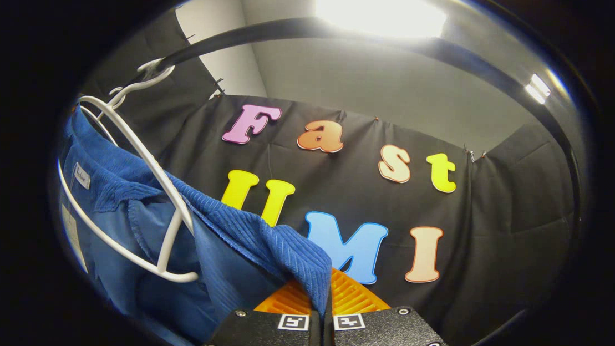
the surface at (x=342, y=82) distance to camera - 204 centimetres
spatial distance the surface at (x=306, y=141) to the surface at (x=373, y=210) - 48 centimetres
the surface at (x=239, y=171) depth value - 78 centimetres
lens-to-surface at (x=326, y=172) distance - 77 centimetres
the surface at (x=455, y=186) camera range - 70 centimetres
camera proximity the surface at (x=306, y=141) vs the surface at (x=373, y=210) - the surface at (x=373, y=210)
the surface at (x=327, y=156) depth estimate - 82 centimetres
the surface at (x=455, y=186) ↔ the surface at (x=342, y=82) distance - 199 centimetres
